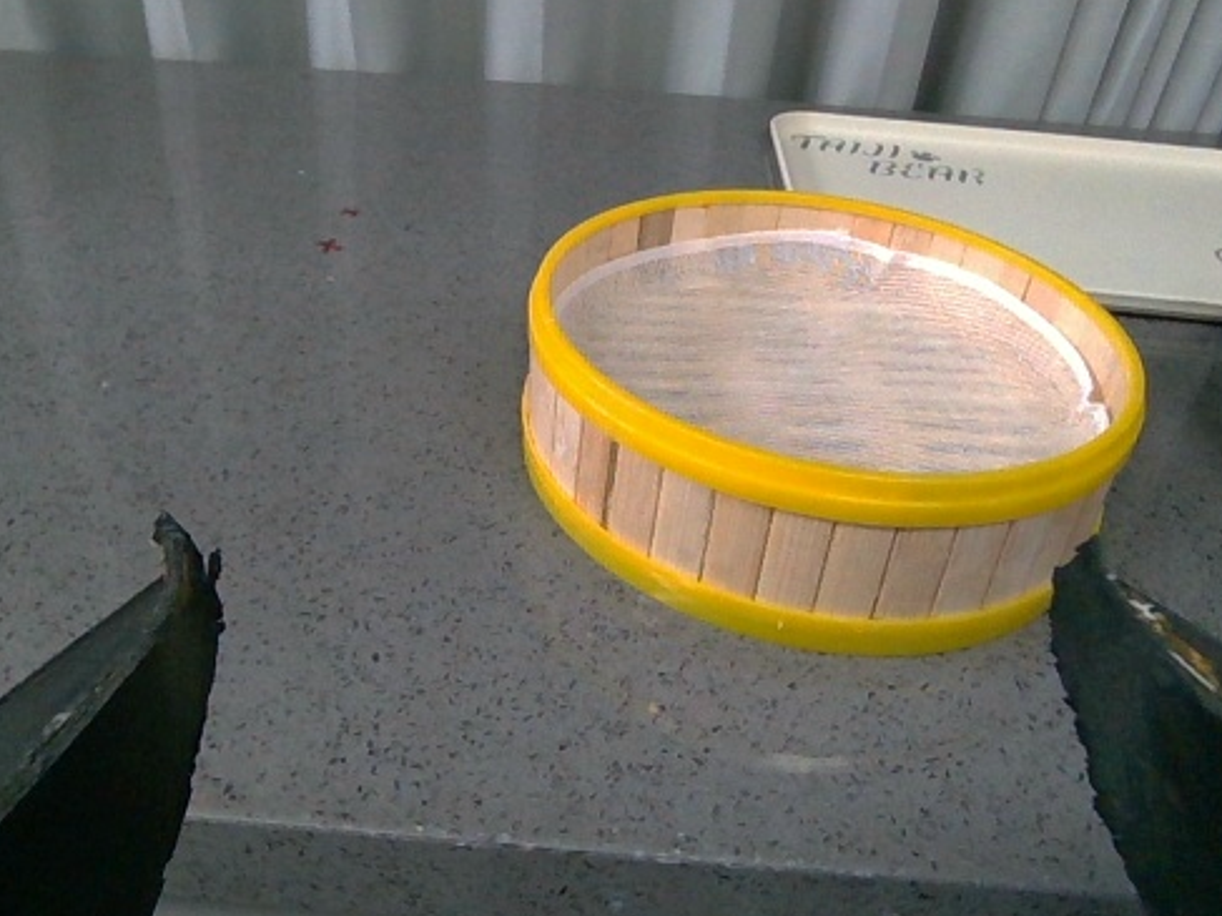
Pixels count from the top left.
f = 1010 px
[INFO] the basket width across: 18.6 cm
